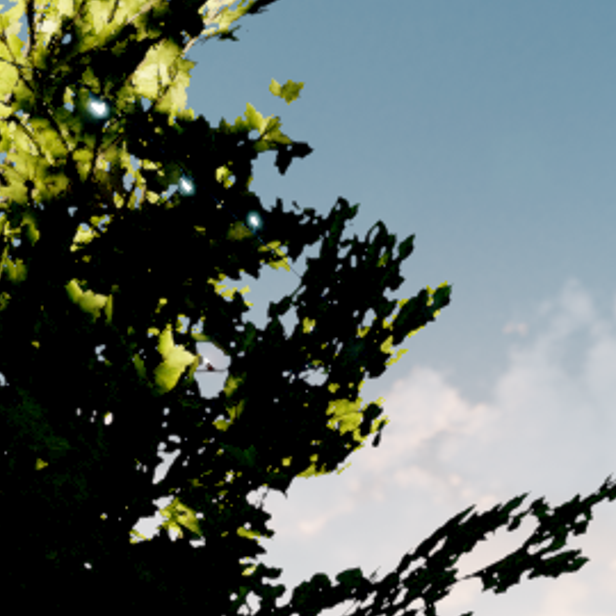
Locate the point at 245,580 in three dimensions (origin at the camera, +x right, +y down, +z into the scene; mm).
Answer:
(-287, 1241, 3122)

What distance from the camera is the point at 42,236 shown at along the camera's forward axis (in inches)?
199

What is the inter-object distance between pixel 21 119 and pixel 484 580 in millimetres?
4081

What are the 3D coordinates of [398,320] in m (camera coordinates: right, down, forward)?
(0.59, 0.13, 5.04)

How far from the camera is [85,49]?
15.4 feet

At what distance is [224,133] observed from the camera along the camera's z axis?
16.8 ft

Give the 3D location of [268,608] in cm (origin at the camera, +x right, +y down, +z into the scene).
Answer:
(-30, 225, 511)

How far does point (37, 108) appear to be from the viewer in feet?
15.5

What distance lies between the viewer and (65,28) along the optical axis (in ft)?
15.1

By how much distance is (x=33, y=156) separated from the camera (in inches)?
190

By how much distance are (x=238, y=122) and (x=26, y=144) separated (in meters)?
1.36

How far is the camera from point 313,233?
5601 mm

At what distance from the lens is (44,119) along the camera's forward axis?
4.77m

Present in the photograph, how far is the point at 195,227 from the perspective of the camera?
5407 millimetres
